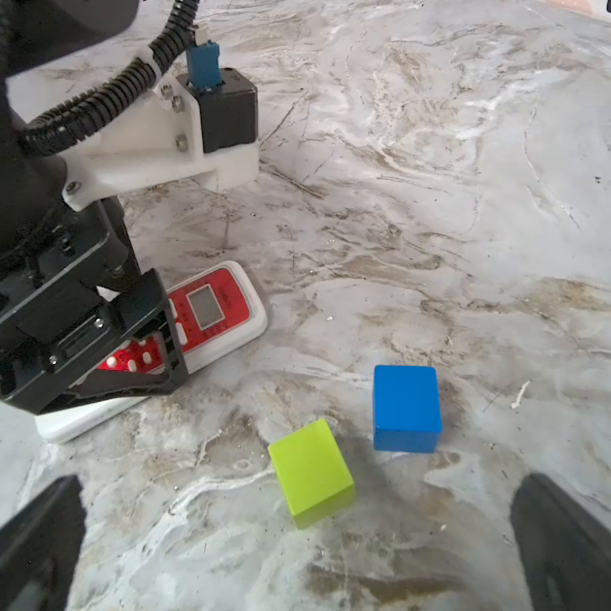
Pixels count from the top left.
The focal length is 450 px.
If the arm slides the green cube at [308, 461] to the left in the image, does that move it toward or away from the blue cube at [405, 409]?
away from
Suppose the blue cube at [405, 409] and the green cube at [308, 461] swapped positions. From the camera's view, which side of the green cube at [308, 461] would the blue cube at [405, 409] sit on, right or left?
left
